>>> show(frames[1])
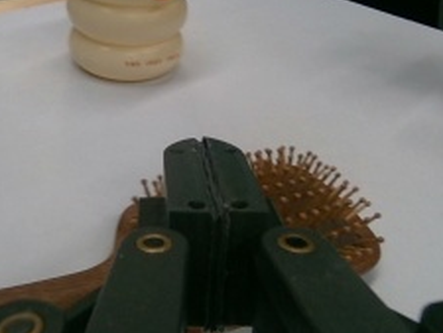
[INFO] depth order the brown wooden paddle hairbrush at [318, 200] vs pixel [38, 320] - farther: brown wooden paddle hairbrush at [318, 200]
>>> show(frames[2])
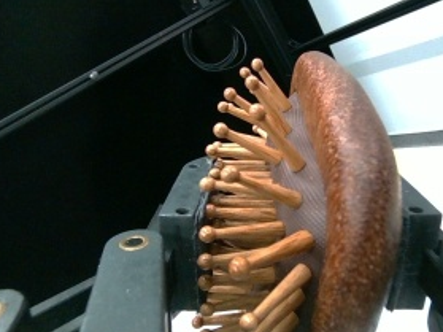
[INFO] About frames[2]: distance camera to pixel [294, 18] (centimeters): 132.8
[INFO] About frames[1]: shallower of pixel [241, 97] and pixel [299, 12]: pixel [241, 97]
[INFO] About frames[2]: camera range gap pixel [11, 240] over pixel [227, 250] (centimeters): 103.0
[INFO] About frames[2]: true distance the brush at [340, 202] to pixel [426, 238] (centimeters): 3.1
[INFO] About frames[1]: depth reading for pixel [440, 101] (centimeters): 41.3
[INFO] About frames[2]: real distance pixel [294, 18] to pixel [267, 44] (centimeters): 15.0
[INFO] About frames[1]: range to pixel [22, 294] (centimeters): 17.8
